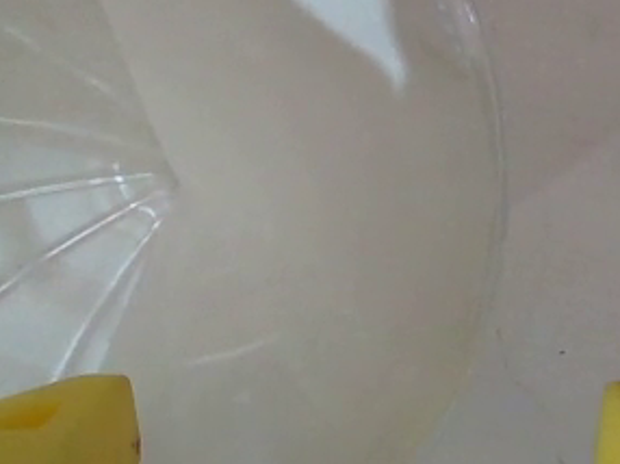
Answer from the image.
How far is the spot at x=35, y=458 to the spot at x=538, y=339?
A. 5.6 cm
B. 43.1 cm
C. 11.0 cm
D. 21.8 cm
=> D
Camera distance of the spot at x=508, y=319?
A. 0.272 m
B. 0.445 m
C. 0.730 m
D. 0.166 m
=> A
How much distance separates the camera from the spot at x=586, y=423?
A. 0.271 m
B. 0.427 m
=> A
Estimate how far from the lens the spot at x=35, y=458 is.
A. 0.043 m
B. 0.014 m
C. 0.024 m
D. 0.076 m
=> D
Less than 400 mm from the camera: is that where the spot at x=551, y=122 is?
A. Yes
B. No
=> A
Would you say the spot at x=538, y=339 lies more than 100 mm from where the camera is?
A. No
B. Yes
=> B
